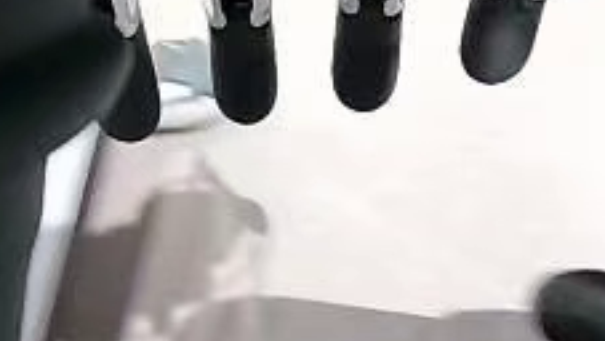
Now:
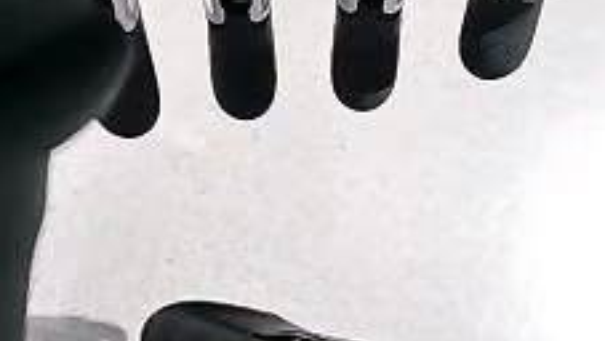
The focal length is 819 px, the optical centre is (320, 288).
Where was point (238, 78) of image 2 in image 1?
on the gripper
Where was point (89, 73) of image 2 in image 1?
on the gripper
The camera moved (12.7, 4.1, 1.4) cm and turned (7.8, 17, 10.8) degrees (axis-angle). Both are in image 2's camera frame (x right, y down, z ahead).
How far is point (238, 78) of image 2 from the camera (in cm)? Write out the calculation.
Same point in image 1: it moves with the camera, so can't triangulate
Depth by eye ≈ 16.5 cm
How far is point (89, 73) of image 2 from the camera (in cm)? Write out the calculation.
Same point in image 1: it moves with the camera, so can't triangulate
Depth by eye ≈ 6.1 cm
